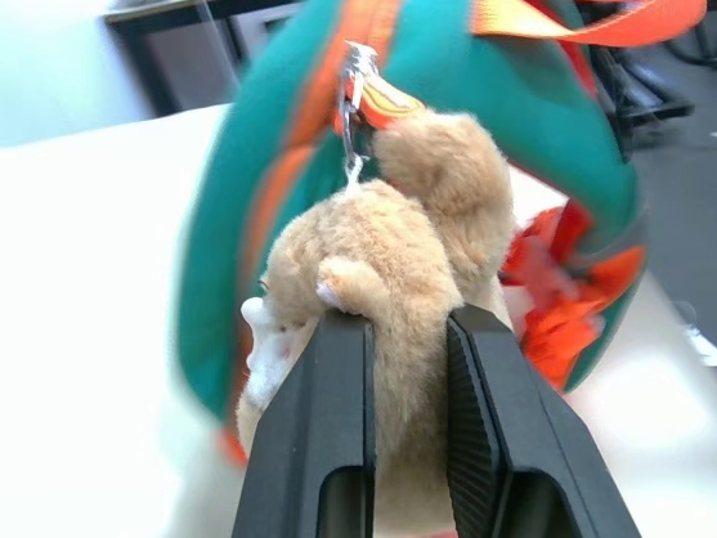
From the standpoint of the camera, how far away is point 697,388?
0.943ft

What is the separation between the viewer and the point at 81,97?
2.964ft

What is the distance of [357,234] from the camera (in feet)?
0.31

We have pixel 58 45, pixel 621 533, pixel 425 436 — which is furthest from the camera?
pixel 58 45

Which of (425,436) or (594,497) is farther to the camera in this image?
(425,436)

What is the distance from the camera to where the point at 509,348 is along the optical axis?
0.246 feet

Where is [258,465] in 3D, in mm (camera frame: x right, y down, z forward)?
(-12, 24, 62)

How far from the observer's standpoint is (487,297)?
0.11m

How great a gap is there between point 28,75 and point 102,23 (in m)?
0.19

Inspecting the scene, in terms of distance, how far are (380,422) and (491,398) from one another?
0.02 meters

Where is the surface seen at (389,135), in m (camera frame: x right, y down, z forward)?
(0.006, -0.028, 0.106)

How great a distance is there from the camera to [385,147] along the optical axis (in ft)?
0.35

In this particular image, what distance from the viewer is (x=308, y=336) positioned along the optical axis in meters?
0.10

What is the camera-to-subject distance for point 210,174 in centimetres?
16.6

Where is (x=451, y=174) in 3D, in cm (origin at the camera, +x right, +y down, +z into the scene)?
(1.9, -1.9, 10.2)

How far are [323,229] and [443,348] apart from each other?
3.3 centimetres

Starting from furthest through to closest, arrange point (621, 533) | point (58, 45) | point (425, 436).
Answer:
point (58, 45), point (425, 436), point (621, 533)

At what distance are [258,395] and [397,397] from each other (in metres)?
0.04

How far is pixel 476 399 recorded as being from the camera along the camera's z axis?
0.07 meters

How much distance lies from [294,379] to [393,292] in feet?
0.08

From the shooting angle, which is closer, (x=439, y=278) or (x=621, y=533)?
(x=621, y=533)

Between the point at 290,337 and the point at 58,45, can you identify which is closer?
the point at 290,337

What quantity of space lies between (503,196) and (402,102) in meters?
0.04
